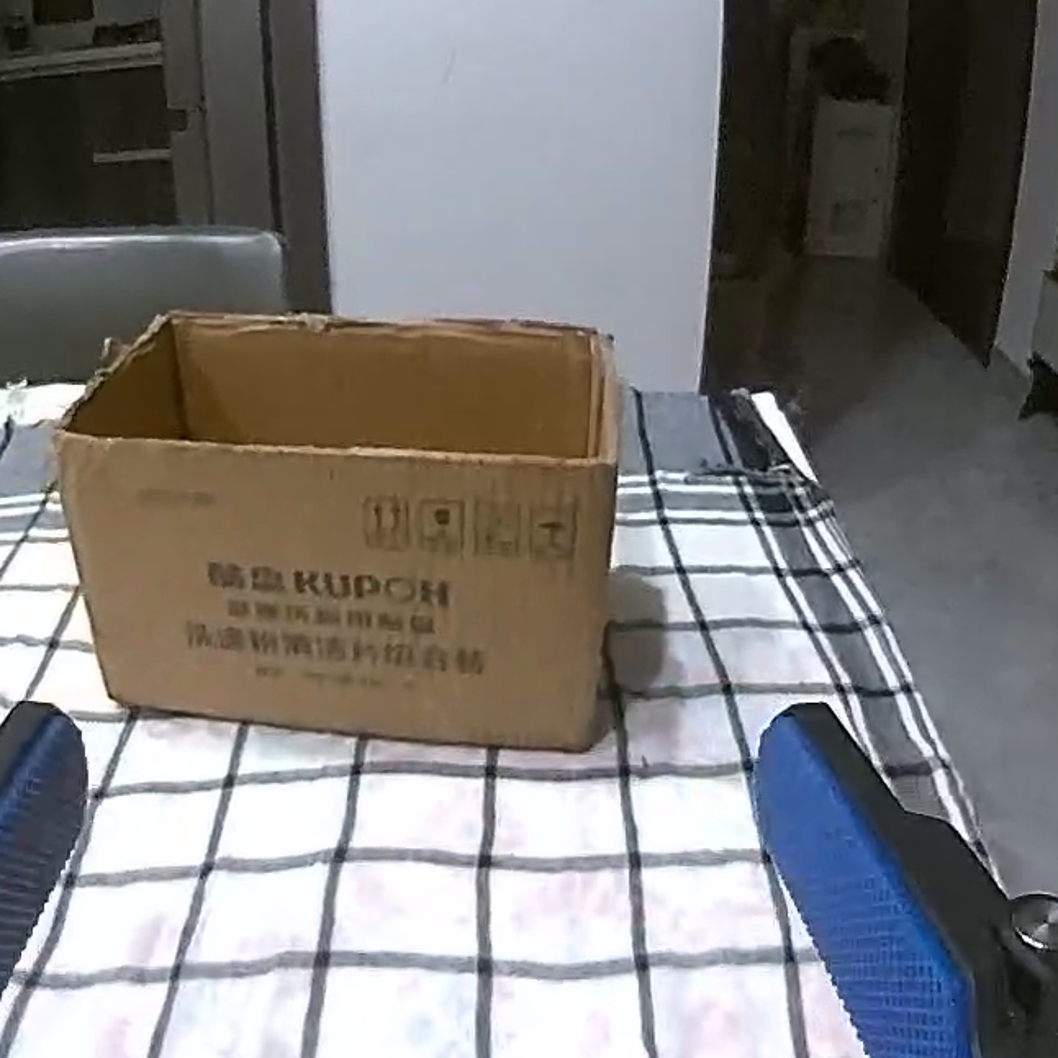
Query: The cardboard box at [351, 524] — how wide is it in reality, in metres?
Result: 0.230
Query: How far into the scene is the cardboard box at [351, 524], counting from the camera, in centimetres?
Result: 39.9
